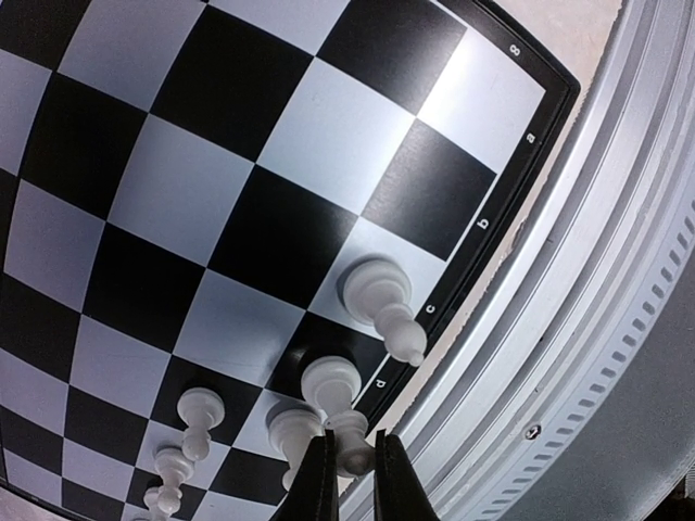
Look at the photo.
Q: Which is closer to where the photo was taken from, the spot at pixel (x=548, y=319) or the black-and-pale-grey checked board at (x=320, y=125)?
a. the spot at pixel (x=548, y=319) b. the black-and-pale-grey checked board at (x=320, y=125)
A: b.
Q: From the camera's point of view, which is nearer: the spot at pixel (x=512, y=308) or the spot at pixel (x=512, y=214)?
a. the spot at pixel (x=512, y=308) b. the spot at pixel (x=512, y=214)
A: b.
Q: Can you tell how far the spot at pixel (x=337, y=415) is from the camera?
a. 0.205 metres b. 0.103 metres c. 0.809 metres d. 0.407 metres
A: b.
Q: Tell me the distance between the camera and the spot at pixel (x=283, y=195).
a. 0.051 metres b. 0.099 metres c. 0.026 metres
A: b.
Q: I'm wondering how far the spot at pixel (x=512, y=214) is from the black-and-pale-grey checked board at (x=320, y=125).
a. 0.066 metres b. 0.101 metres
A: a.
Q: is the spot at pixel (x=571, y=100) closer than 0.05 metres to the camera
a. Yes b. No
A: b.
Q: Let me know the depth of the spot at pixel (x=257, y=100).
a. 0.176 metres b. 0.089 metres
A: b.
